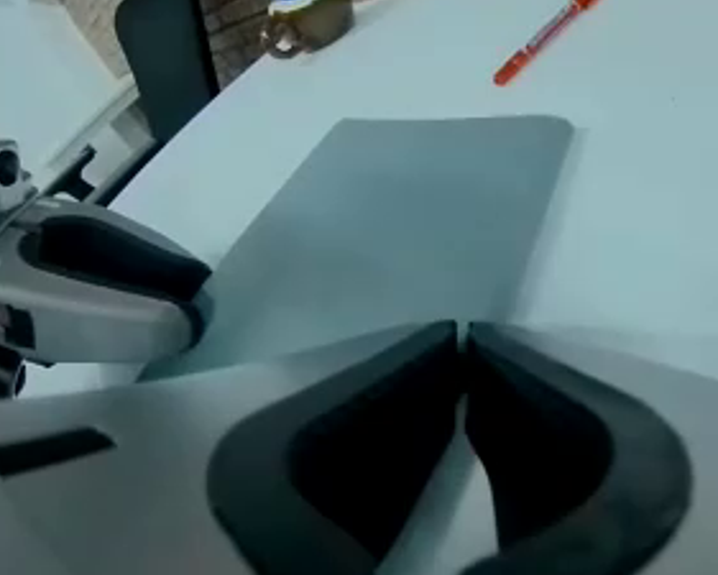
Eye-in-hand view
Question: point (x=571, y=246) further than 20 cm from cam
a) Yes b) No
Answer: b

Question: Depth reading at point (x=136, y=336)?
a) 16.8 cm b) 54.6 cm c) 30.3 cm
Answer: a

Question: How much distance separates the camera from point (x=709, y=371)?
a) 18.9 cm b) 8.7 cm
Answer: b

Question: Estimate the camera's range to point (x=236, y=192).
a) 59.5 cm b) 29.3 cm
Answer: b

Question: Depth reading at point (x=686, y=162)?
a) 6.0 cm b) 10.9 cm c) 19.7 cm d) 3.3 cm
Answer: b

